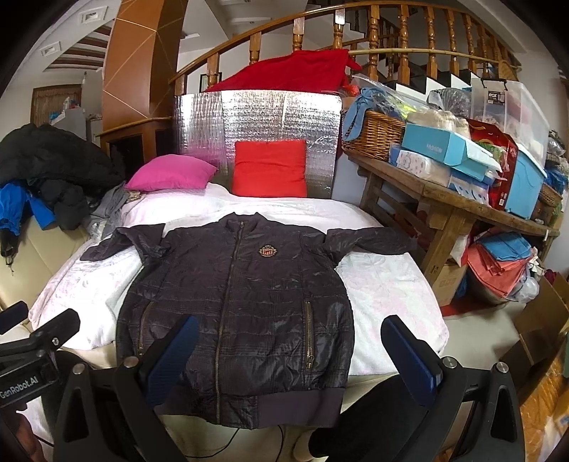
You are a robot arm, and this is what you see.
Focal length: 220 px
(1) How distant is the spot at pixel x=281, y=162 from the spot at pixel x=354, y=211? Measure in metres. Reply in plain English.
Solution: Somewhere around 0.492 m.
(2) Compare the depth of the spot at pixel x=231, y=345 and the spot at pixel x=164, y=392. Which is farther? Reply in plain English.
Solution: The farther one is the spot at pixel x=231, y=345.
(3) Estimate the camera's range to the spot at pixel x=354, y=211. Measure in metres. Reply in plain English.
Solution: Estimated at 0.973 m.
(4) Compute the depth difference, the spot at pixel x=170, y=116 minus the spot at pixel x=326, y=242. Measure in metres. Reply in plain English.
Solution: Estimated 0.464 m.
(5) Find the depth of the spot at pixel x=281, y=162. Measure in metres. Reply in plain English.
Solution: 1.147 m from the camera.
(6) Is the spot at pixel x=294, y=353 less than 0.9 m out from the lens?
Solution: Yep
